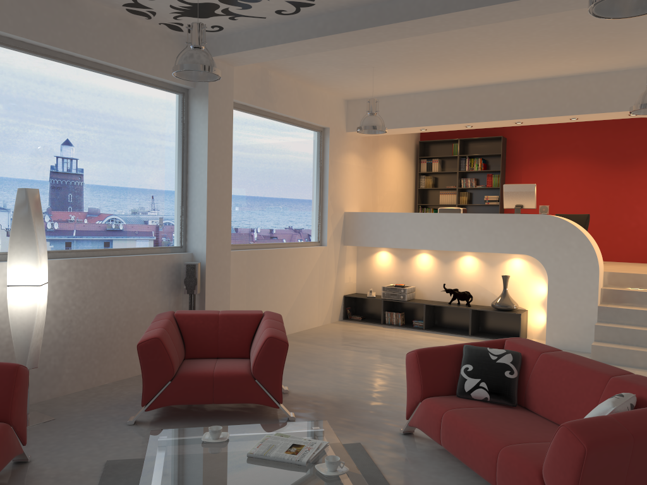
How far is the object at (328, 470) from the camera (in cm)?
289.1
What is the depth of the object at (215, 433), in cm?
327.3
